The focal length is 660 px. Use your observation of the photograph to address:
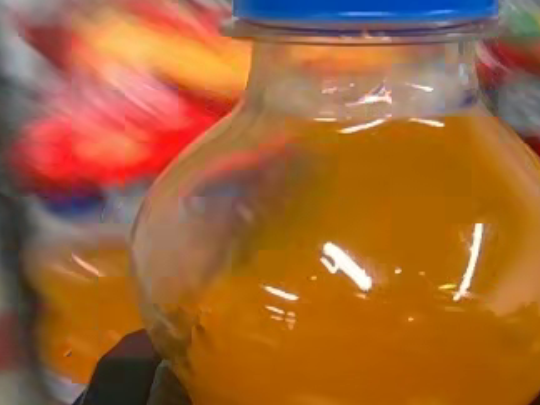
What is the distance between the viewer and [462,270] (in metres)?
0.07

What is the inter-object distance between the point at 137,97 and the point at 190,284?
4.51 inches

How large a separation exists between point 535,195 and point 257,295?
3.3cm

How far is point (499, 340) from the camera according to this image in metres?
0.07

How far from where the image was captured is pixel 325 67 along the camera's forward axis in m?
0.07

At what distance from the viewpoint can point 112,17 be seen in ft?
0.68

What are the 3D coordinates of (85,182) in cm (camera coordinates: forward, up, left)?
(17.5, 0.5, 4.8)

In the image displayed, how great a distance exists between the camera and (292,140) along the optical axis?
73 millimetres

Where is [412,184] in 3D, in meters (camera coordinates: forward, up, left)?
(0.070, 0.002, -0.015)

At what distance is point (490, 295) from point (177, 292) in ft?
0.11

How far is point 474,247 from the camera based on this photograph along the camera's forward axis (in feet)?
0.23

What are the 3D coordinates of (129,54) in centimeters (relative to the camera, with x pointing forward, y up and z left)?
(19.2, 4.1, 3.9)

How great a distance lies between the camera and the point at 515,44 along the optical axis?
0.924 ft

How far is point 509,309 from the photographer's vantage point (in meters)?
0.07

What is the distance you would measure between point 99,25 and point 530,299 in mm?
171

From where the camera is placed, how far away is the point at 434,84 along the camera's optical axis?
7.1 cm

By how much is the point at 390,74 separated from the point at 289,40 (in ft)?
0.04

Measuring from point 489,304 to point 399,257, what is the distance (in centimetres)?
1.1
